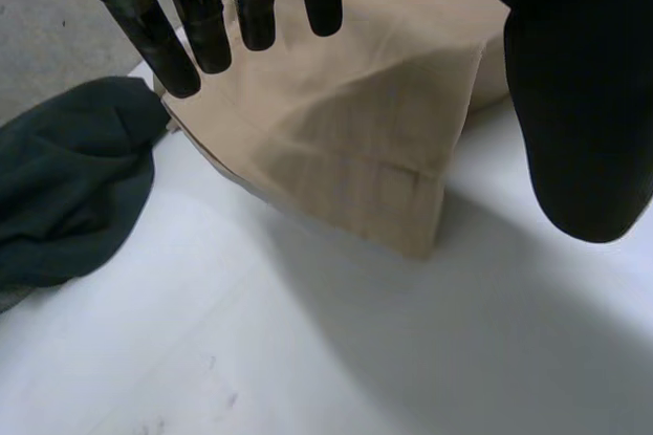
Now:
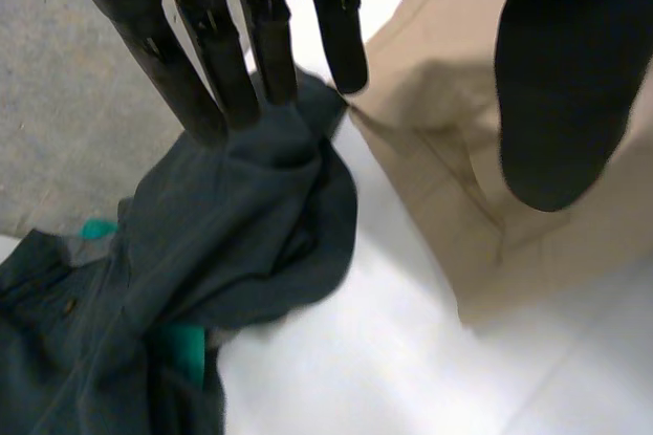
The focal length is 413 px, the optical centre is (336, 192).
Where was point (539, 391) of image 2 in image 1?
[193, 327]
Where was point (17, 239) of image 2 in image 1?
out of view
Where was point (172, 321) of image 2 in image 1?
out of view
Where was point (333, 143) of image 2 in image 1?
[153, 149]
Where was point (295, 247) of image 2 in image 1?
[77, 222]
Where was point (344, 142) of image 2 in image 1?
[161, 150]
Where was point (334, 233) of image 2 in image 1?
[120, 217]
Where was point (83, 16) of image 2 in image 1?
out of view
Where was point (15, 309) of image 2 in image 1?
out of view
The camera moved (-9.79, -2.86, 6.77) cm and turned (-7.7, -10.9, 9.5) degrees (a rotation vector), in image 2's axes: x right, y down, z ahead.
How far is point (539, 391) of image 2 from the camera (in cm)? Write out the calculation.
Same point in image 1: (193, 327)
Lens distortion: small
Corrected for the turn = (193, 327) rotated by (7.7, 10.9, -9.5) degrees = (297, 277)
Parallax in x = 297 - 539 = -242 px
Pixels from centre = 297 - 336 = -39 px
Depth = (focal length * move right - pixels from centre * move ahead) / parallax = (413 * (-9.79) - (-39) * 6.77) / (-242) = (-4043.27 - (-264.03)) / (-242) = -3779.24 / (-242) = 15.6 cm
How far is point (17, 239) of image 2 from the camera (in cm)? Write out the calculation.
Same point in image 1: out of view, so can't triangulate
Depth ~ 55.6 cm
